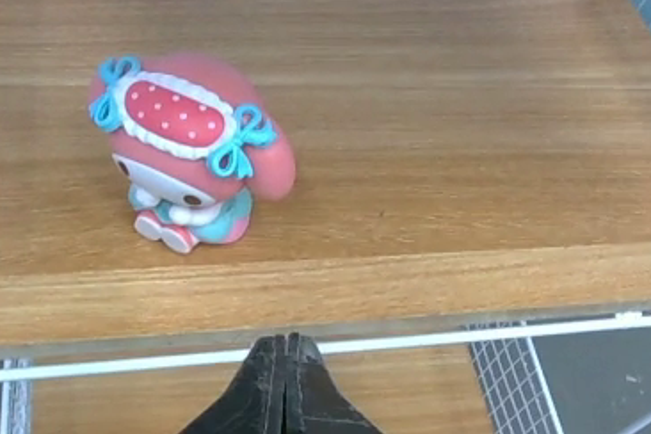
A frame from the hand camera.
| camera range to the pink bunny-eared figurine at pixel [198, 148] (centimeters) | 17 |
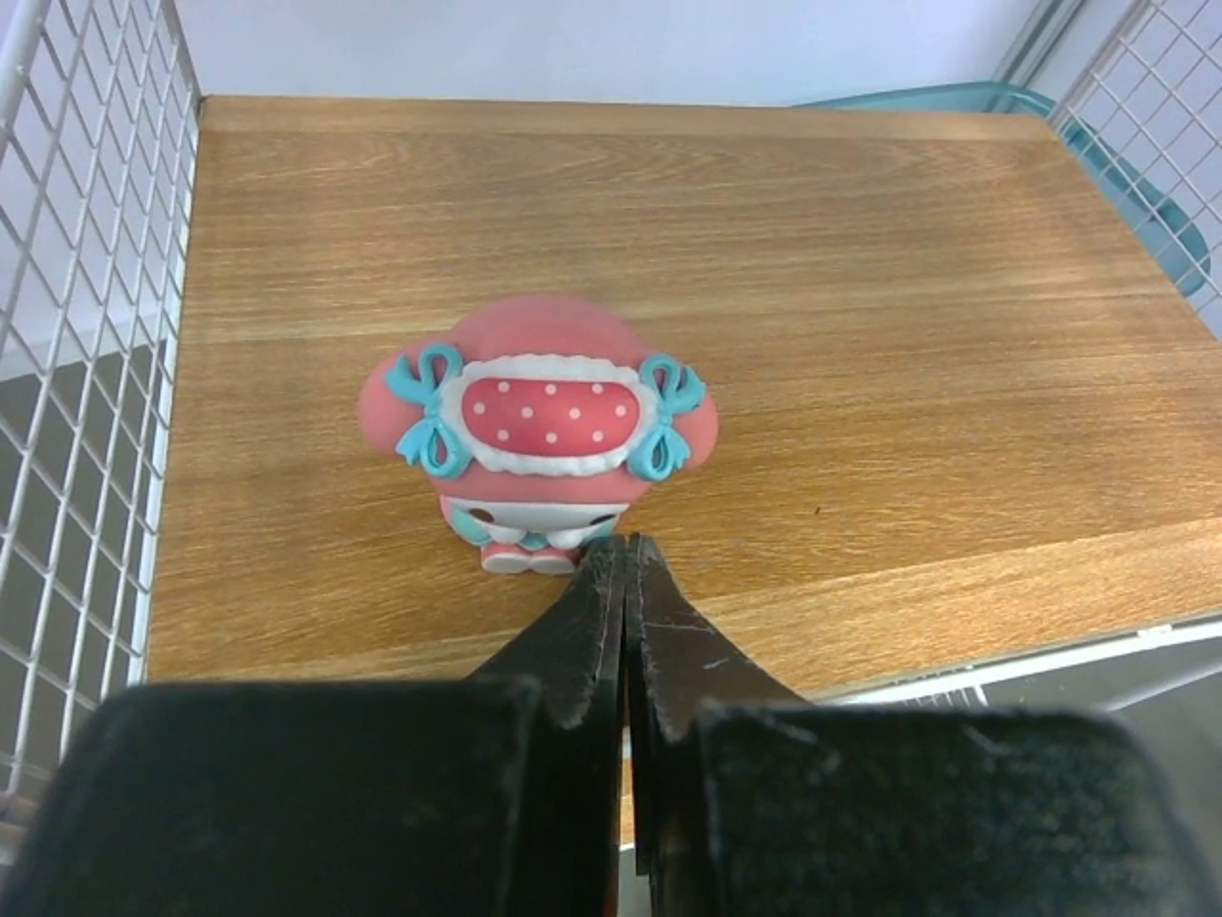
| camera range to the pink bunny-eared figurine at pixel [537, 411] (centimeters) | 11 |
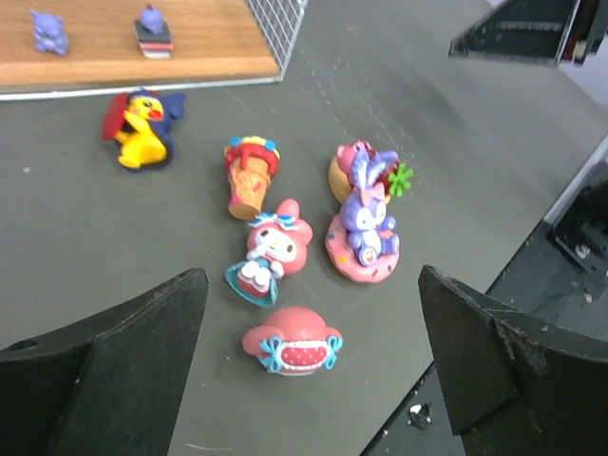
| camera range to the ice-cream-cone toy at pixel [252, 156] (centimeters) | 27 |
